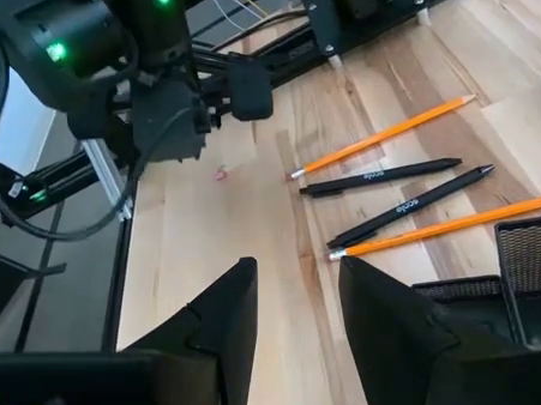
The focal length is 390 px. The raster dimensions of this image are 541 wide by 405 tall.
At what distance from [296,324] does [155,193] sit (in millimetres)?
279

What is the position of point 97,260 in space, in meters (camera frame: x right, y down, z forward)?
(-0.848, 0.286, 1.892)

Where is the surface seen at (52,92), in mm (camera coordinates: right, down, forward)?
(-139, -70, 244)

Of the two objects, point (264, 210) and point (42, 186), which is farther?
point (42, 186)

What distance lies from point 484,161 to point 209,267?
0.876 ft

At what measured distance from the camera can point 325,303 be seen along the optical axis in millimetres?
314

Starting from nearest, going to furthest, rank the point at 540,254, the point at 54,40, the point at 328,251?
the point at 540,254, the point at 54,40, the point at 328,251

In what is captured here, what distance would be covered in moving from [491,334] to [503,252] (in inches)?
5.75

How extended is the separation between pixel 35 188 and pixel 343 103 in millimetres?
522

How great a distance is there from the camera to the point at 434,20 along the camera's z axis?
0.432 meters

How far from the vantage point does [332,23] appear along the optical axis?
0.459 m

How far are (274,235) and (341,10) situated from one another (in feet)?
0.917

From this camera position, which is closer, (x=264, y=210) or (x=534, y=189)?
(x=534, y=189)

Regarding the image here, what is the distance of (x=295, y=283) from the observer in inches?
13.30

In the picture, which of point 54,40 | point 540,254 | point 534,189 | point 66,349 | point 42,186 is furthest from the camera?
point 66,349

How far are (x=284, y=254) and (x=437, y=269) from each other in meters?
0.131

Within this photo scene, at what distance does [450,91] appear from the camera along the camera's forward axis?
0.370 metres

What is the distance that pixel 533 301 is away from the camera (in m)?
0.247

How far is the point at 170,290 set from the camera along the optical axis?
40.1 centimetres

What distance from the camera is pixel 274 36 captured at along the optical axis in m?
0.553

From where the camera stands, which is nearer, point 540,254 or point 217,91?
point 540,254

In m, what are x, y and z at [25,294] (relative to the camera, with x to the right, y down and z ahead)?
(-1.292, 0.485, 2.020)

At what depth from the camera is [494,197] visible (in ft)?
0.972
